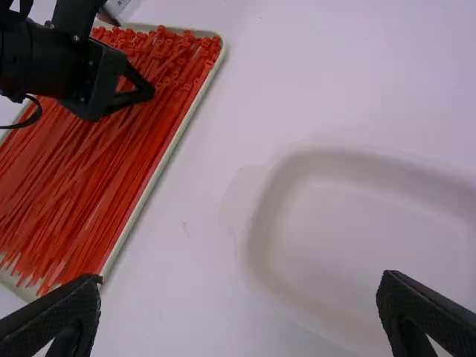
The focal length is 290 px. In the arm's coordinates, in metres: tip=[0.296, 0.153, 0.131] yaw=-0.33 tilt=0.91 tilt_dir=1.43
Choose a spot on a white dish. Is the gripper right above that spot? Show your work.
White dish: pixel (357, 230)
Spot straight below the gripper: (288, 304)
Offset right in the image: about 0.061 m
Offset up in the image: about 0.059 m
Image right, in the arm's axes = (cos(yaw), sin(yaw)) = (cos(-0.33), sin(-0.33)) = (0.946, -0.324)
Image up, in the arm's axes = (-sin(yaw), cos(yaw)) = (0.324, 0.946)
Move = offset right * image right + offset up * image up = 0.061 * (0.946, -0.324) + 0.059 * (0.324, 0.946) = (0.077, 0.036) m
New position = tip + move = (0.296, 0.153) + (0.077, 0.036) = (0.373, 0.189) m
Length of the move = sqrt(0.077^2 + 0.036^2) = 0.085 m
Lined up (within 0.02 m)? 0.085 >= 0.02, so no
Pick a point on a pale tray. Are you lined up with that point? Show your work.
Pale tray: pixel (111, 165)
Spot straight below the gripper: (288, 304)
Offset right in the image: about -0.187 m
Offset up in the image: about 0.149 m
Image right, in the arm's axes = (cos(yaw), sin(yaw)) = (cos(-0.33), sin(-0.33)) = (0.946, -0.324)
Image up, in the arm's axes = (-sin(yaw), cos(yaw)) = (0.324, 0.946)
Move = offset right * image right + offset up * image up = -0.187 * (0.946, -0.324) + 0.149 * (0.324, 0.946) = (-0.129, 0.202) m
New position = tip + move = (0.296, 0.153) + (-0.129, 0.202) = (0.167, 0.355) m
Length of the move = sqrt((-0.129)^2 + 0.202^2) = 0.240 m
Lined up (within 0.02 m)? 0.240 >= 0.02, so no
